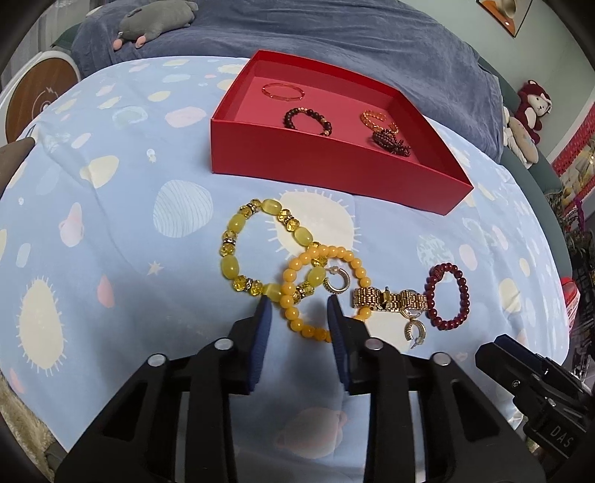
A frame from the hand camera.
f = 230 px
[INFO] distance from camera to point column 249, row 283: 13cm.
[INFO] depth of point column 449, row 205: 20cm.
[INFO] range point column 156, row 266 to point column 274, row 353: 9cm.
[INFO] camera range to point column 333, row 266: 15cm.
